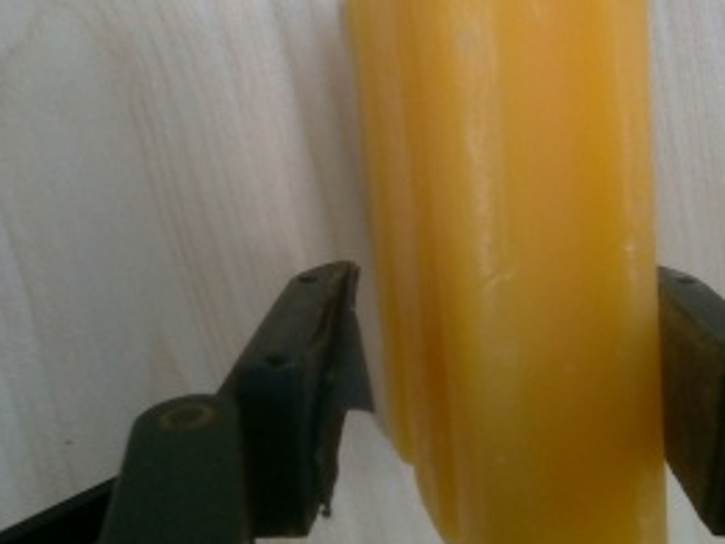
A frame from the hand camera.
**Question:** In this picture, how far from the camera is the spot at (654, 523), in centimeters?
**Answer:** 7.5 centimeters

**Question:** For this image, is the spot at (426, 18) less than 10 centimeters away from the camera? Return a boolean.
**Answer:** true

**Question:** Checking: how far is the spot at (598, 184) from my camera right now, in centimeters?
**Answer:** 6.9 centimeters

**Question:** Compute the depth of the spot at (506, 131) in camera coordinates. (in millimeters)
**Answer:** 67 millimeters

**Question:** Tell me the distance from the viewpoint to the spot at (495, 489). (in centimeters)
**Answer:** 7.2 centimeters

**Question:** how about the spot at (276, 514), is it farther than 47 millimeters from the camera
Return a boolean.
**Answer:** true

